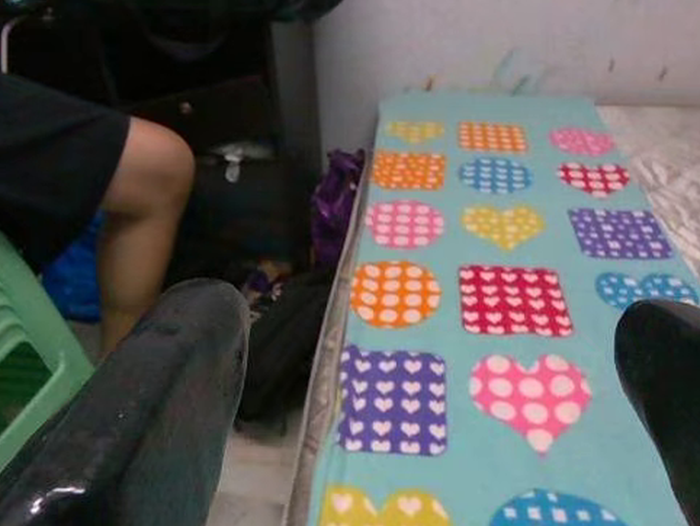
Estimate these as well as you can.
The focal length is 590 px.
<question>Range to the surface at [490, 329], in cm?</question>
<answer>approx. 69.7 cm</answer>
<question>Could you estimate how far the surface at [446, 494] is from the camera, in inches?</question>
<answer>approx. 20.2 in</answer>
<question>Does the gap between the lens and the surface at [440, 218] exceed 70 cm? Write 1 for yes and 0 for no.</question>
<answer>1</answer>
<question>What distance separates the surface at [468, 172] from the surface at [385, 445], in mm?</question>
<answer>approx. 602 mm</answer>
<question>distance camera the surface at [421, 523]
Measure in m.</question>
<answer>approx. 0.492 m</answer>
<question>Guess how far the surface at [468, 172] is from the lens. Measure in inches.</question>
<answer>approx. 40.6 in</answer>
